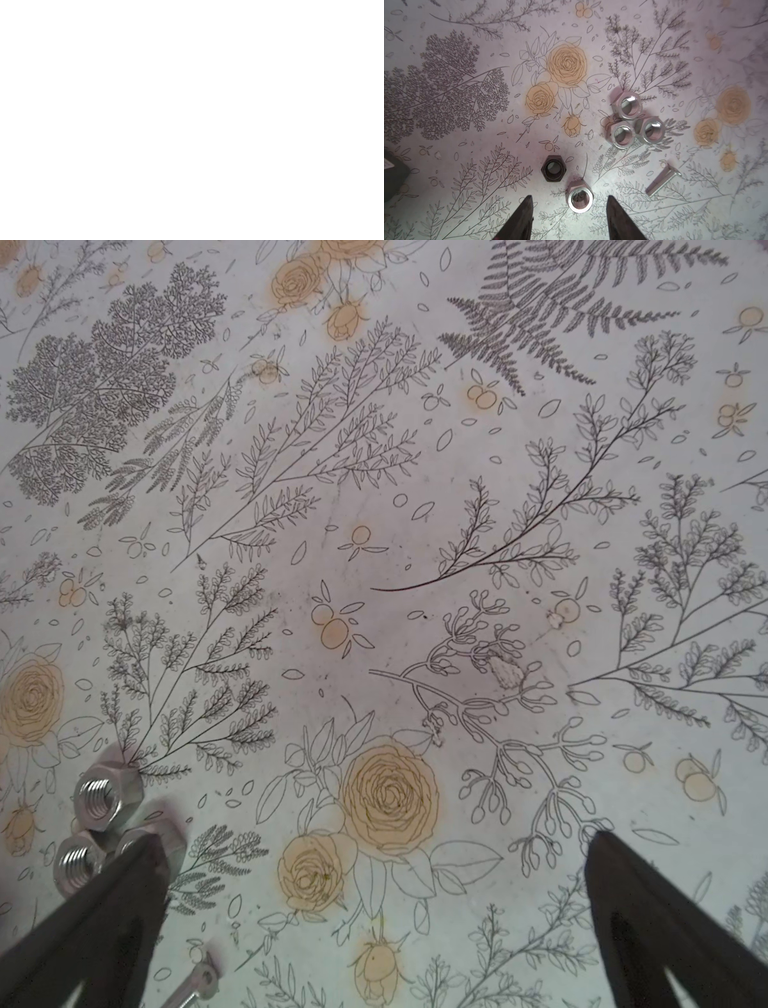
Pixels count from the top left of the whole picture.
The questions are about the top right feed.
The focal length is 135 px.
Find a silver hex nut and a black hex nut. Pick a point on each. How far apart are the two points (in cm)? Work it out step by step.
Silver hex nut: at (580, 199), depth ≈ 13.0 cm
Black hex nut: at (554, 171), depth ≈ 12.6 cm
Difference across the image ≈ 3.7 cm
Depth difference = 13.0 − 12.6 = 0.4 cm
Total distance = √(difference across the image² + depth difference²) = √(3.7² + 0.4²) = 3.7 cm
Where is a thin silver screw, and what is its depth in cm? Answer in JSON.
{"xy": [663, 183], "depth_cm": 13.1}
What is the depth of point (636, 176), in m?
0.134
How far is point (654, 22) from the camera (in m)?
0.132
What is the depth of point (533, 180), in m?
0.126
